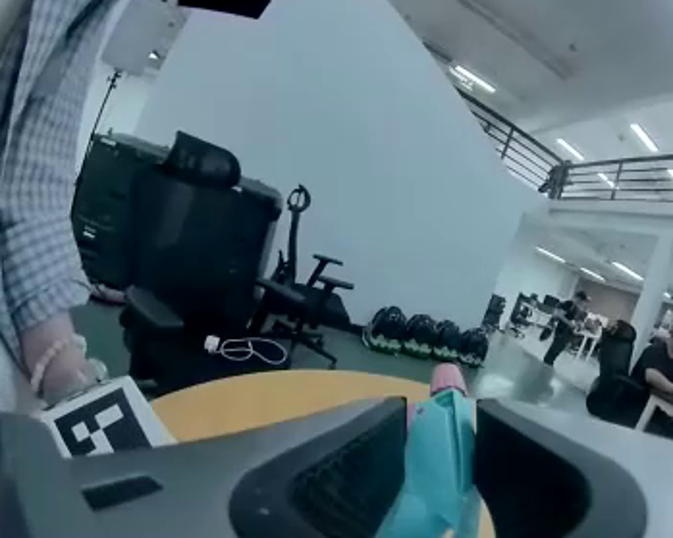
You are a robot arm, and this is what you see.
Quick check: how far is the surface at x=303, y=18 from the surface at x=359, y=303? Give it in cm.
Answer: 266.2 centimetres
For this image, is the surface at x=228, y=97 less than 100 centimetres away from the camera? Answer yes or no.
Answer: No
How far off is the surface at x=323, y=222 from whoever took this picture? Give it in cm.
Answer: 257.5 centimetres
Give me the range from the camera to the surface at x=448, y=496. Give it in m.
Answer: 0.086 metres
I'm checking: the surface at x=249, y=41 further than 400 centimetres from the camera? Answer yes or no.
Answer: No
